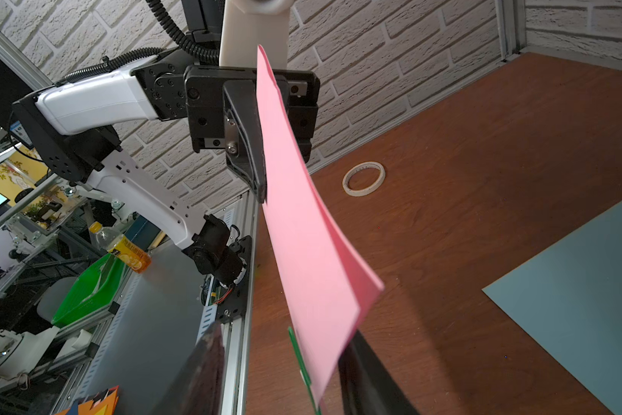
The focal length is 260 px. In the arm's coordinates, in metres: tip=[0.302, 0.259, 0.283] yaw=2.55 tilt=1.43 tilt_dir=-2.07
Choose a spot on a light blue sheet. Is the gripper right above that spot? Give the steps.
Light blue sheet: pixel (579, 296)
Going straight down, the gripper lands: below the picture
Gap right in the picture ≈ 0.186 m
Gap up in the picture ≈ 0.106 m
Picture right, in the arm's axes = (cos(yaw), sin(yaw)) = (cos(2.55), sin(2.55)) = (-0.830, 0.558)
Picture up, in the arm's axes = (-sin(yaw), cos(yaw)) = (-0.558, -0.830)
Move = gap right × picture right + gap up × picture up = 0.186 × (-0.830, 0.558) + 0.106 × (-0.558, -0.830) = (-0.214, 0.016) m
Goal = tip + move = (0.302, 0.259) + (-0.214, 0.016) = (0.088, 0.275) m
Distance to move = √((-0.214)² + 0.016²) = 0.215 m
Lined up (within 0.02 m)? 0.215 ≥ 0.02, so no
